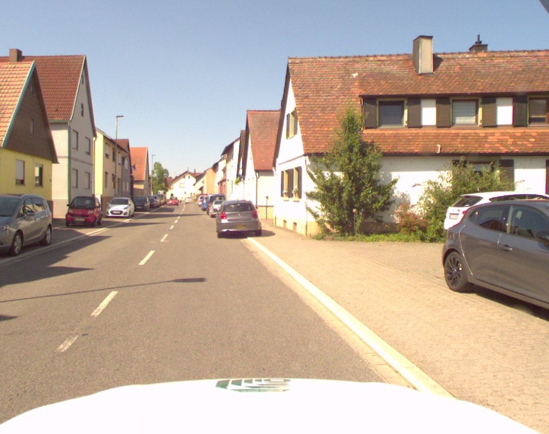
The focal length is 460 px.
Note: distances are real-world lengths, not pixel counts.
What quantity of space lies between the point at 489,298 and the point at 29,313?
6270 millimetres

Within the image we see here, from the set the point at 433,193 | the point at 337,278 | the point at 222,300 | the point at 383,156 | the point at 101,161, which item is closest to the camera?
the point at 222,300

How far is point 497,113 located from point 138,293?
15.7 meters

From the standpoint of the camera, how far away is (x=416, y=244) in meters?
14.6

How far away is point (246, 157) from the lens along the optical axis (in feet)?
122

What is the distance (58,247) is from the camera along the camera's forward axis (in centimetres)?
1399

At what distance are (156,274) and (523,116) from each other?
1530 cm

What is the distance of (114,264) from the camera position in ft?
33.6

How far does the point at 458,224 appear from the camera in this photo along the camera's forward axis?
7414 mm

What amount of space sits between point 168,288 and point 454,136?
45.2 feet

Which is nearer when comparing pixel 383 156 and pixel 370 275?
pixel 370 275

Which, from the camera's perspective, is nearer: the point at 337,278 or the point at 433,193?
the point at 337,278

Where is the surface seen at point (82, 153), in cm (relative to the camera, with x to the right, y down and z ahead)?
(-1479, -478, 3431)

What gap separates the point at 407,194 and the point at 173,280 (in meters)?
11.7

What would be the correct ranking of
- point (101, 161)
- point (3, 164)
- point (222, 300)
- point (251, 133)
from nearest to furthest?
point (222, 300), point (3, 164), point (251, 133), point (101, 161)

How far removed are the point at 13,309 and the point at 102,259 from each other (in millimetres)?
5066

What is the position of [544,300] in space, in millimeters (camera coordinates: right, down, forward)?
(3060, 939, 5487)

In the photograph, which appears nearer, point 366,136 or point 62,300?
point 62,300

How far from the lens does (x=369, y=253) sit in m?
11.7

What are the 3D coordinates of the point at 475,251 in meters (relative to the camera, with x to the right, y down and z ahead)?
(2.85, 0.48, 6.79)

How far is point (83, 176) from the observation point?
114ft

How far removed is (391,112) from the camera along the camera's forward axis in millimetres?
18522

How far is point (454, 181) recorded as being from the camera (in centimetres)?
1552
